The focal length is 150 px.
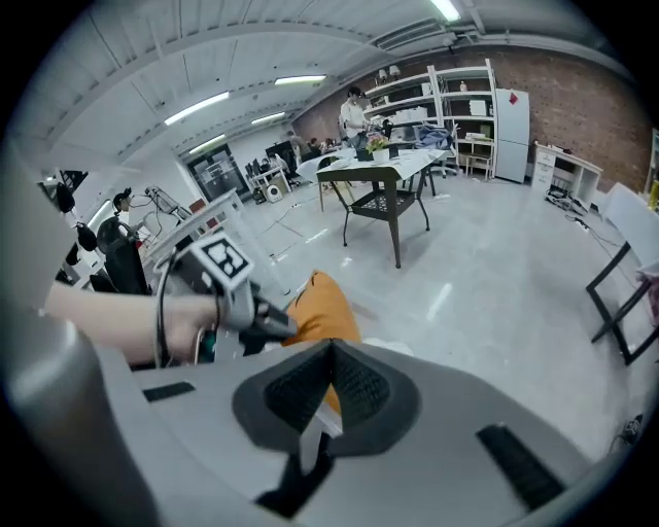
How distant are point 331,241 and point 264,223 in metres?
1.724

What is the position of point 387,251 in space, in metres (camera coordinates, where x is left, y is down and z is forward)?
(-0.430, -0.090, 1.197)

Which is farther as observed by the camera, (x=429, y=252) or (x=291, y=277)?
(x=291, y=277)

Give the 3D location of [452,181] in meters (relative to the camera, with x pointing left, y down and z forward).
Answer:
(-1.879, -1.286, 1.937)

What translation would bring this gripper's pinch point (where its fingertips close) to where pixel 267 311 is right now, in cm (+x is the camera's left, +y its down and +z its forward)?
(8.1, 1.1, 8.6)

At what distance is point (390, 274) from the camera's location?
102.6 cm

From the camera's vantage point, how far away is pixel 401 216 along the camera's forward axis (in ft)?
5.025

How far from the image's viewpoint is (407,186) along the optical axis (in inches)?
82.31

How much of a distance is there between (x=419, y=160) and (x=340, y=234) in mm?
1030

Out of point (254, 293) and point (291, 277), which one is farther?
point (291, 277)

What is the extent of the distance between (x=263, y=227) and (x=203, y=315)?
2678mm

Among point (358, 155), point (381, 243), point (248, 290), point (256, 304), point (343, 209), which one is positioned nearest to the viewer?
point (248, 290)

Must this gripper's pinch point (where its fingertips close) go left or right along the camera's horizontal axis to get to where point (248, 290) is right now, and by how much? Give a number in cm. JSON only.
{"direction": "left", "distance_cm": 9.0}

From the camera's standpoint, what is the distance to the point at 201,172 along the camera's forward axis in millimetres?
4092

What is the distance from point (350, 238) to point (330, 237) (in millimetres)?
240

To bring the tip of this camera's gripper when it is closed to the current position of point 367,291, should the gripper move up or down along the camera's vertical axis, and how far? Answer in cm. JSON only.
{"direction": "down", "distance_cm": 13.3}

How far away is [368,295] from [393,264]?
12.83 inches

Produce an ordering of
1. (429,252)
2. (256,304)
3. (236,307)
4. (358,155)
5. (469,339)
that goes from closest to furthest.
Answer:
(236,307), (256,304), (469,339), (358,155), (429,252)

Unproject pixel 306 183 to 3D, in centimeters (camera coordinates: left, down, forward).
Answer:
(80.5, -235.0, 428.2)

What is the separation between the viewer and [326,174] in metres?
0.925

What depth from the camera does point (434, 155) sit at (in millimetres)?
730

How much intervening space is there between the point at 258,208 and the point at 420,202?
3.916 meters

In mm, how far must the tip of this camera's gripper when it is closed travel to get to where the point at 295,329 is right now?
140

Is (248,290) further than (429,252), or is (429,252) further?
(429,252)

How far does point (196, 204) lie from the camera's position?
329.2 centimetres

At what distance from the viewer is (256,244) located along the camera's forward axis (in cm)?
88.9

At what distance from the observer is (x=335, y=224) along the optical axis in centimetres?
177.7
